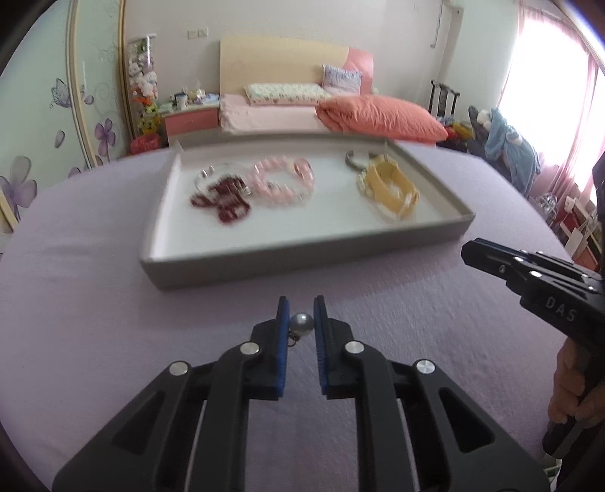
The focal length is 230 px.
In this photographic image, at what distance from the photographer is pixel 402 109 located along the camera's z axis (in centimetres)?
107.0

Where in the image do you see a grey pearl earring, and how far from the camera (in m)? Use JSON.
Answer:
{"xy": [301, 323], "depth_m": 0.110}

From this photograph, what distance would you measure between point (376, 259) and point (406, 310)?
2.11 inches

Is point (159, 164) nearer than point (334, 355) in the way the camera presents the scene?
No

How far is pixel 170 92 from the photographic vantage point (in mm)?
1450

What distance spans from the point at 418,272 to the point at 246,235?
160 millimetres

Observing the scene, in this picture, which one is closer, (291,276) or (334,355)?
(334,355)

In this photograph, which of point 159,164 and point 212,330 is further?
point 159,164

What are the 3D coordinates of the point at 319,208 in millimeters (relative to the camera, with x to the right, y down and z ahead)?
(18, -39, 236)

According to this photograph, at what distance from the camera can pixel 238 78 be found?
60.94 inches

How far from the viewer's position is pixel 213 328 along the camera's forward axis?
14.1cm

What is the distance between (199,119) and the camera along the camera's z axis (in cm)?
149.4

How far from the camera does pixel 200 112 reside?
1.454 m

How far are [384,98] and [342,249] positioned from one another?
4.652 ft

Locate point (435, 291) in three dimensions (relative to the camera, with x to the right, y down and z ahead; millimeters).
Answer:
(120, 41, 181)

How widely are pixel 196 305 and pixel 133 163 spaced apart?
11.35 inches

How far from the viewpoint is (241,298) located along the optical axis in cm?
16.0

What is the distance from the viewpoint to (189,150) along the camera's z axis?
0.872ft
